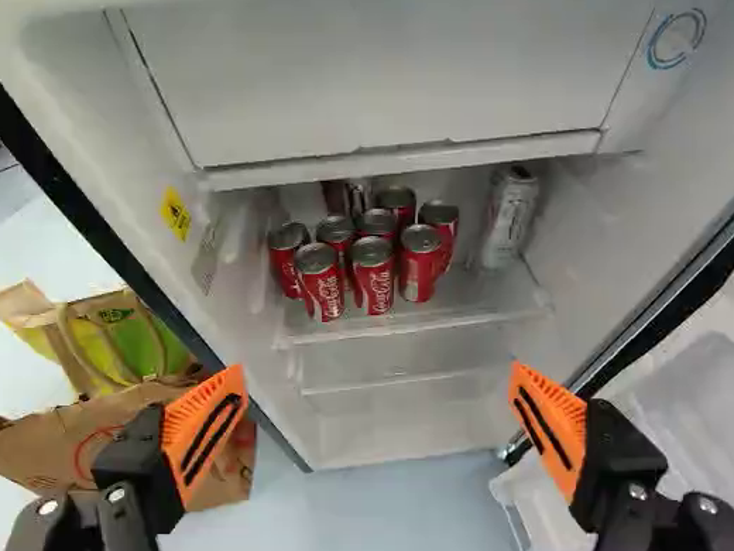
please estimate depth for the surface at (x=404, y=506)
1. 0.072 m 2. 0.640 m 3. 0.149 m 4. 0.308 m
2
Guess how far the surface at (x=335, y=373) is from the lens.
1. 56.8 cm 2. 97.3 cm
1
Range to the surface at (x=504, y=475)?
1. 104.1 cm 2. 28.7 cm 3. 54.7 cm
3
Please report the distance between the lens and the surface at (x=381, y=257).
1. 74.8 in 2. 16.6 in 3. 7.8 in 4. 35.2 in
2
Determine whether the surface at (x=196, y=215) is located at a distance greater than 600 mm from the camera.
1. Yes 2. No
2
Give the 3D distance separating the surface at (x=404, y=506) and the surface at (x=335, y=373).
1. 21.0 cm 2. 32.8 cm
2
